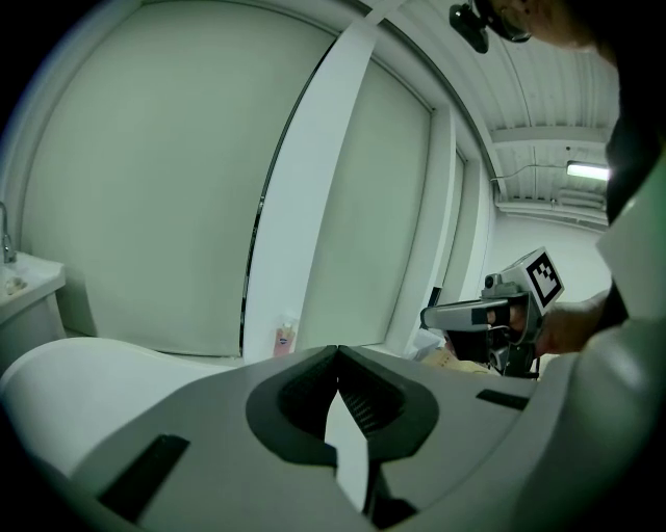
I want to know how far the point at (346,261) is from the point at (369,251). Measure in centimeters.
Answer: Approximately 16.7 centimeters
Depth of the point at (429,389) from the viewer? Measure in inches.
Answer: Approximately 2.1 inches
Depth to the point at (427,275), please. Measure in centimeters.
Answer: Approximately 97.5 centimeters
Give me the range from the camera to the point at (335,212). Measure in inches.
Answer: Approximately 29.2 inches
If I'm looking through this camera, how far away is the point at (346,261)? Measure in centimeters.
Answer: Approximately 82.7 centimeters
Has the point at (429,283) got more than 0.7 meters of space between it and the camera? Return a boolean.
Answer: True
